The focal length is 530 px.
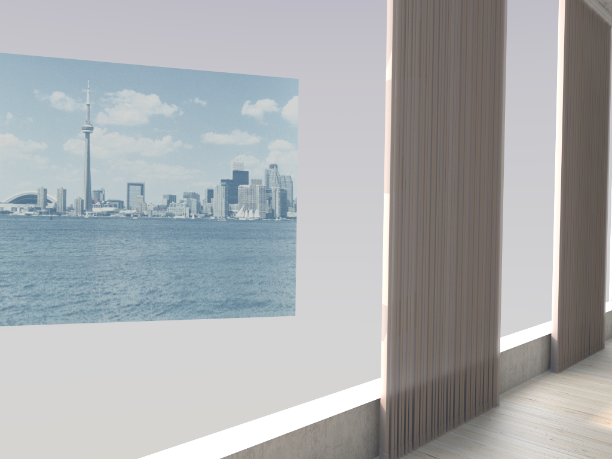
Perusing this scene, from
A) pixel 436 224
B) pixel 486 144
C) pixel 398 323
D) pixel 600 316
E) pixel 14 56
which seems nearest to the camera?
pixel 398 323

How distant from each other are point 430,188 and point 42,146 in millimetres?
30765

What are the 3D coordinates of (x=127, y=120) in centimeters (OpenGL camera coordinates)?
(-1016, 621, -3017)

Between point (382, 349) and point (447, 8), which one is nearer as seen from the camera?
point (382, 349)

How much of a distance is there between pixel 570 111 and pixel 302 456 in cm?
314

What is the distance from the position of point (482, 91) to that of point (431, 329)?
1312mm

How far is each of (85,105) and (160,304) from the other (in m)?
12.0

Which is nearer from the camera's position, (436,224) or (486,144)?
(436,224)

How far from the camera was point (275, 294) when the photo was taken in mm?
32636

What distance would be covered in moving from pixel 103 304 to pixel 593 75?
29.8 m

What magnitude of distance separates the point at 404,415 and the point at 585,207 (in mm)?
2607

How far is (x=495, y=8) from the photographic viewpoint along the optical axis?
293 cm

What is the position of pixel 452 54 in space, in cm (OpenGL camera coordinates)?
(72, 86, -261)

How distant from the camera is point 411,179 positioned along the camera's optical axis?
2.38 m

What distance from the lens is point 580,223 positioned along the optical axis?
401cm

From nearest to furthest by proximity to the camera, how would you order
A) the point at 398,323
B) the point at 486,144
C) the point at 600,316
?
the point at 398,323 < the point at 486,144 < the point at 600,316

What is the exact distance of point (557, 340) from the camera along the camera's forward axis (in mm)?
3740

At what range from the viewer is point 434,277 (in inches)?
100

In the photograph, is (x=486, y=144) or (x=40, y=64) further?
(x=40, y=64)

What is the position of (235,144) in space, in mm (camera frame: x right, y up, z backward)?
(-4216, 5078, -31823)

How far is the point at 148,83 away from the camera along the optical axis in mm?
30409

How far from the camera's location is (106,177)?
98.1 ft

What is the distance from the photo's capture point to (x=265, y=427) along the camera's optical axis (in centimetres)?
203
